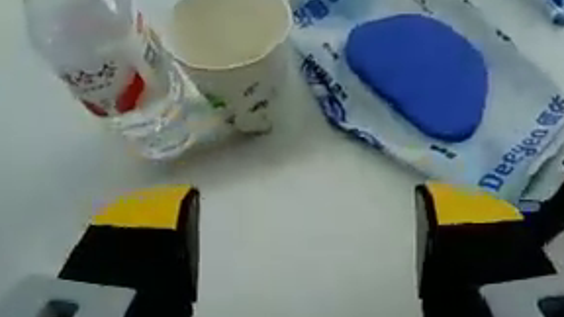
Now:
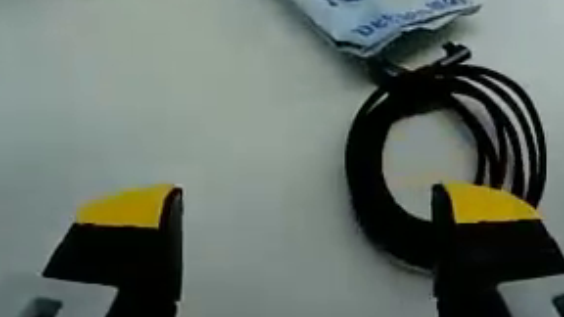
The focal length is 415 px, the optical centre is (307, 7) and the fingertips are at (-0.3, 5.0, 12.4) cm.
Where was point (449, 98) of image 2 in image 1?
out of view
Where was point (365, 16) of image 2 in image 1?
[485, 161]
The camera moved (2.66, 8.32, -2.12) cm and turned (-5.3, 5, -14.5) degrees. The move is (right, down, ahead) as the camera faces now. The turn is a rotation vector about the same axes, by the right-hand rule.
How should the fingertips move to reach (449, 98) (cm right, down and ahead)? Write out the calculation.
Match in image 1: out of view, so can't triangulate
Depth by eye ~ 22.3 cm
Right of the camera ~ 8.1 cm
Down from the camera ~ 5.2 cm
From the fingertips = (right, down, depth) - fingertips = (8.1, 5.2, 22.3) - (-0.3, 5.0, 12.4) = (8.4, 0.2, 9.9) cm
Between the fingers? no
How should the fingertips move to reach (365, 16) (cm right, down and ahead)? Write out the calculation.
Match in image 1: (485, 161)
Lens distortion: too large to triangulate
Depth by eye ~ 25.2 cm
Right of the camera = (x - centre x) * depth / focal length = (365 - 307) * 25.2 / 415 = 3.5 cm
Down from the camera = (y - centre y) * depth / focal length = (16 - 7) * 25.2 / 415 = 0.5 cm
From the fingertips = (right, down, depth) - fingertips = (3.5, 0.5, 25.2) - (-0.3, 5.0, 12.4) = (3.8, -4.5, 12.8) cm
Between the fingers? no
